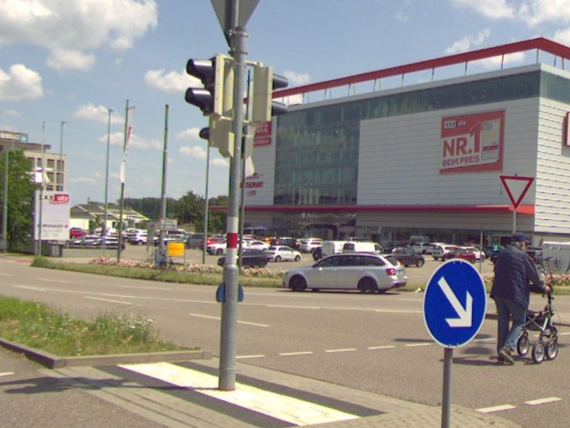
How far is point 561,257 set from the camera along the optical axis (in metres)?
44.5

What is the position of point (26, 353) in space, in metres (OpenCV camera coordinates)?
(-3.12, 1.64, 9.20)

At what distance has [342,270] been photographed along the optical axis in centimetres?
2558

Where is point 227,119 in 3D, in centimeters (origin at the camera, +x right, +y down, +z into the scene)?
(-56, -92, 748)

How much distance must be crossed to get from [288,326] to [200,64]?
271 inches

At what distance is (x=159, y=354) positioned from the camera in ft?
29.8

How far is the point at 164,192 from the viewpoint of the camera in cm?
4584

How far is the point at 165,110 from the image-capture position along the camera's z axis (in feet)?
151

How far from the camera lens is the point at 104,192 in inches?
2835

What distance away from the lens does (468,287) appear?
4.95 m

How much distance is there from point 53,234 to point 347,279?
4805 cm

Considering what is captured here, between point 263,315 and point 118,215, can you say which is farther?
point 118,215

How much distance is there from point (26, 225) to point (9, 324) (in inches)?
2749

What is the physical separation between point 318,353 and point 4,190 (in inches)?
2668

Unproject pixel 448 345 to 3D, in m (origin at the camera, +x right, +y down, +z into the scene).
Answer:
(2.43, 1.87, 10.56)

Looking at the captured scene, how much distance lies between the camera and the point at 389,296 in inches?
889

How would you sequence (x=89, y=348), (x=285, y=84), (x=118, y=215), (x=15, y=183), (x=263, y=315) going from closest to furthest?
(x=285, y=84) < (x=89, y=348) < (x=263, y=315) < (x=118, y=215) < (x=15, y=183)

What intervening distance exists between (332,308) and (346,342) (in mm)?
6519

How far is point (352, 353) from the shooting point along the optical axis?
9.83 m

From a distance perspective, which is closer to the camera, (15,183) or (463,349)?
(463,349)

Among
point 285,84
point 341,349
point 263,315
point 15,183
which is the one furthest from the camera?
point 15,183

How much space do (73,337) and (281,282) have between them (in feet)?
66.2

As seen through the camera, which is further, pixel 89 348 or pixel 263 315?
pixel 263 315
